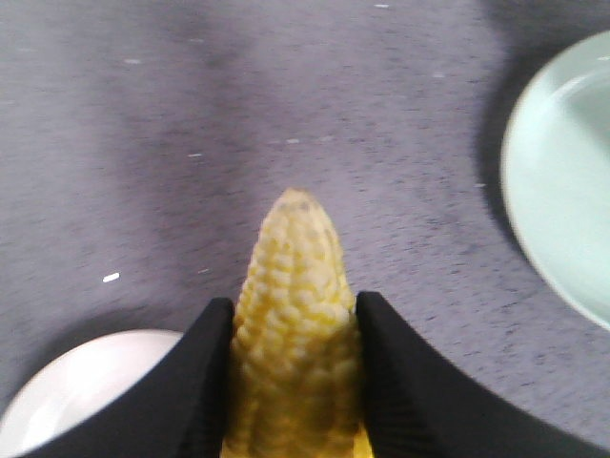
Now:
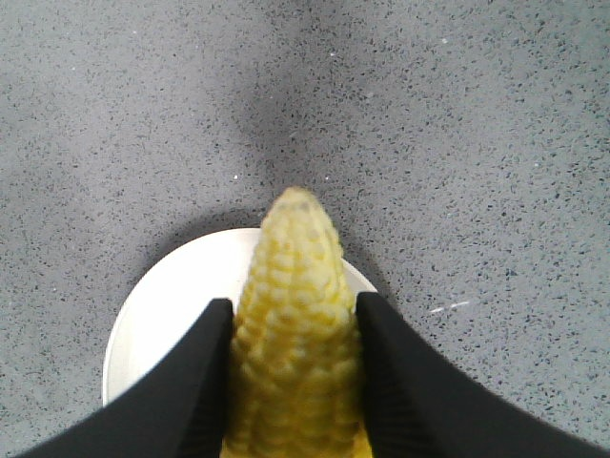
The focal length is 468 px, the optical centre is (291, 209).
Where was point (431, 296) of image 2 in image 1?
hidden
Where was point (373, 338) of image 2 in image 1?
on the gripper
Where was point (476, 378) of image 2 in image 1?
hidden
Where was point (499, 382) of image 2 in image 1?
hidden
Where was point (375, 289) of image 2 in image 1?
hidden
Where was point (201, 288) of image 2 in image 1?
[75, 395]
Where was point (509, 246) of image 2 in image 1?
hidden
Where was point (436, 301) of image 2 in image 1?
hidden
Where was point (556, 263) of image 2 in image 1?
hidden
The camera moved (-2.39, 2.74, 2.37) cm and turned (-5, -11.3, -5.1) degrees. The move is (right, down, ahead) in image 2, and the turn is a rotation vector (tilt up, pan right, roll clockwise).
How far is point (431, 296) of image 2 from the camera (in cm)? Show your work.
Same point in image 1: hidden, so can't triangulate
Depth ≈ 27.1 cm
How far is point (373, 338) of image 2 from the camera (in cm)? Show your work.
Same point in image 1: it moves with the camera, so can't triangulate
Depth ≈ 9.4 cm
